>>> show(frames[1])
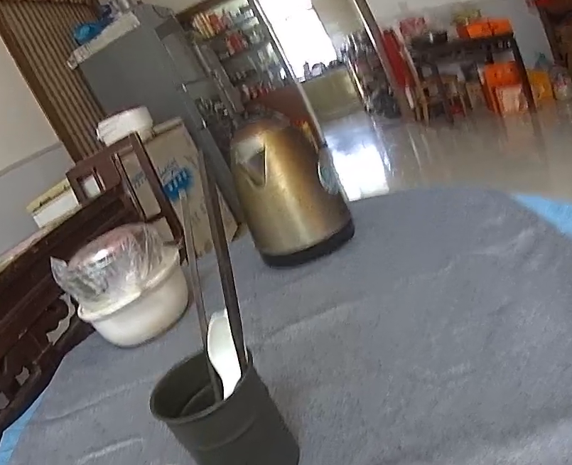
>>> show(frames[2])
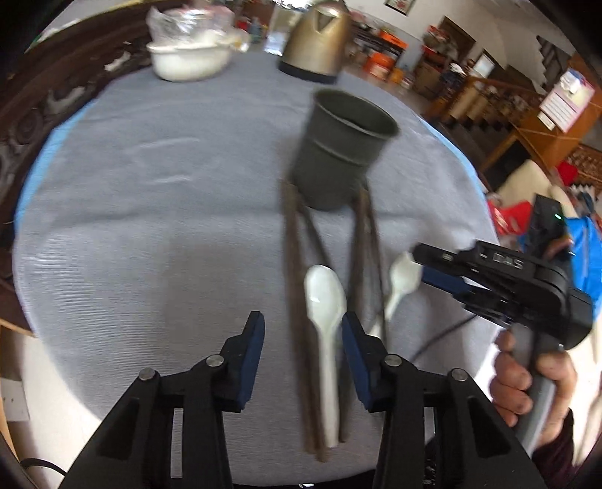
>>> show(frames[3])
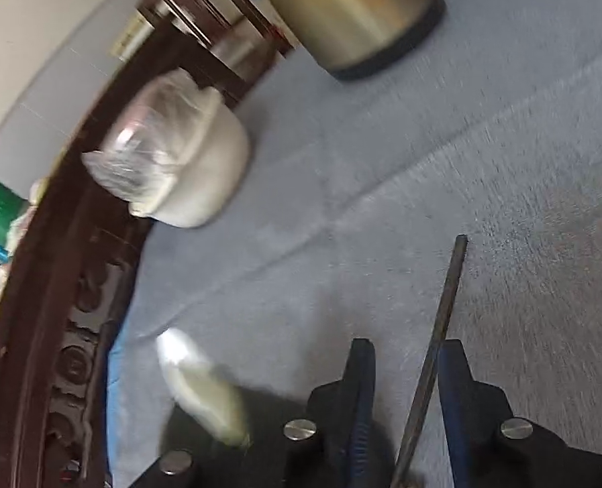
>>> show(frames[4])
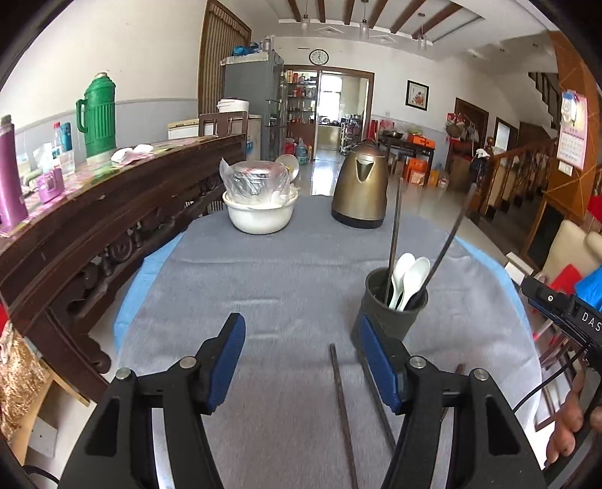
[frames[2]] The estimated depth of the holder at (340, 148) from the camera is 17.4 cm.
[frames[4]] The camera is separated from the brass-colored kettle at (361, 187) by 55.2 cm.
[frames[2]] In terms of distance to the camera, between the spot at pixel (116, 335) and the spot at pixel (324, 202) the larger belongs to the spot at pixel (324, 202).
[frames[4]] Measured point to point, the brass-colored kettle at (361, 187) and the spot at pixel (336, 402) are 48.8 cm apart.
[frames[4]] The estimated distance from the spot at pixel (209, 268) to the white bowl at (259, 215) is 15.9 cm.
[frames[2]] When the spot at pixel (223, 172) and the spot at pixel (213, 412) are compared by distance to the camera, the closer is the spot at pixel (213, 412).
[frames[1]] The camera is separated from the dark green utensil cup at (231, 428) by 26.0 cm.
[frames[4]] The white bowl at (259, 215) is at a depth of 49.5 cm.
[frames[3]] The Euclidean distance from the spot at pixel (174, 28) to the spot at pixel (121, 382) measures 73.3 cm.
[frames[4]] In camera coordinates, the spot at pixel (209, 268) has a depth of 42.3 cm.
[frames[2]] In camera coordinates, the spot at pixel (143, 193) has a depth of 18.9 cm.
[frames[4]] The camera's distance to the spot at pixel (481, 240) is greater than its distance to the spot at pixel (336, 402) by 179.8 cm.
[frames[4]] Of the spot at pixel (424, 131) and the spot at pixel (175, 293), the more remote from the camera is the spot at pixel (424, 131).
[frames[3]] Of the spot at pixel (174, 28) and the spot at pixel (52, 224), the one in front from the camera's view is the spot at pixel (52, 224).
